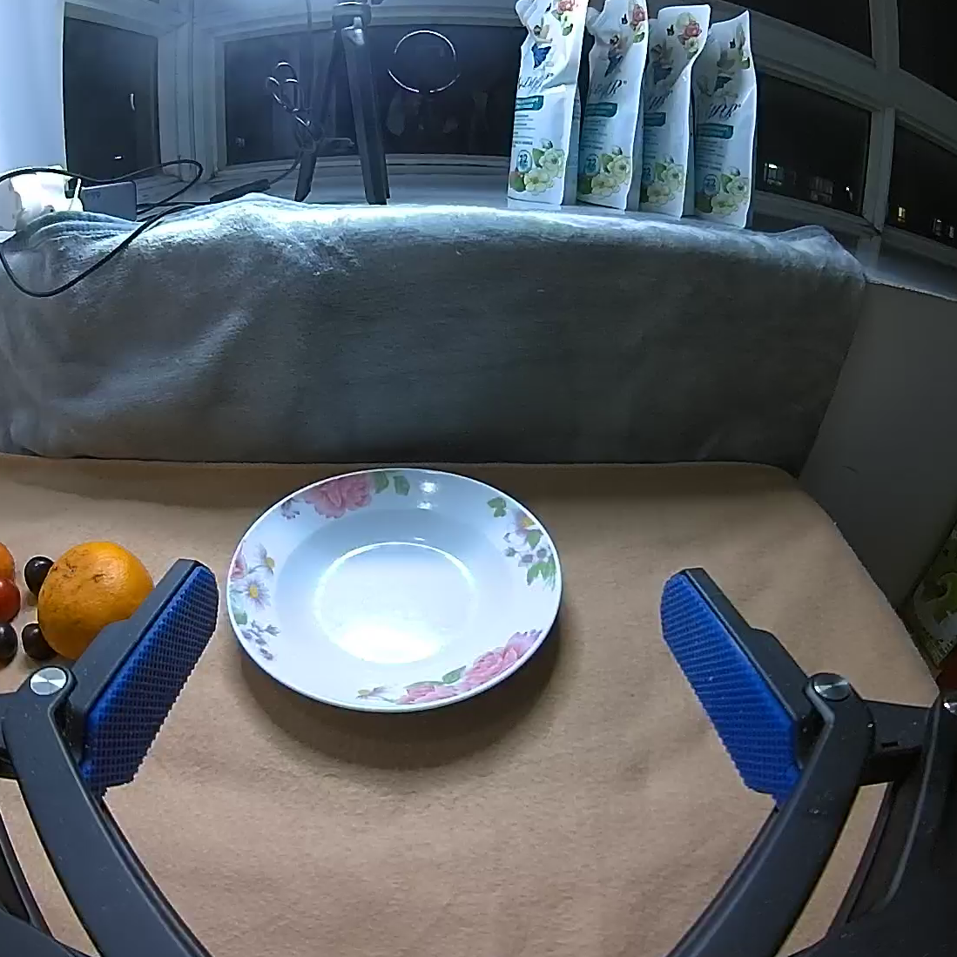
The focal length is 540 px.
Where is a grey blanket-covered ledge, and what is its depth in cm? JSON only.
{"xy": [380, 329], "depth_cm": 32.8}
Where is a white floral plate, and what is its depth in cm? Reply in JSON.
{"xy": [393, 586], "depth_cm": 29.7}
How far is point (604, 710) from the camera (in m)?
0.23
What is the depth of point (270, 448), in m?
0.36
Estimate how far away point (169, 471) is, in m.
0.37
